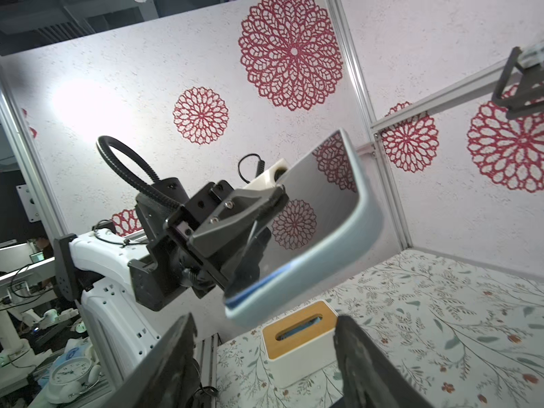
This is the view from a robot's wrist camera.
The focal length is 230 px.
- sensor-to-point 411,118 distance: 0.70 meters
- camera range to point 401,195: 0.84 meters
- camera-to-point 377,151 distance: 0.84 meters
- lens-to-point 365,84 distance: 0.81 meters
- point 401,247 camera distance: 0.89 meters
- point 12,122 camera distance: 0.59 meters
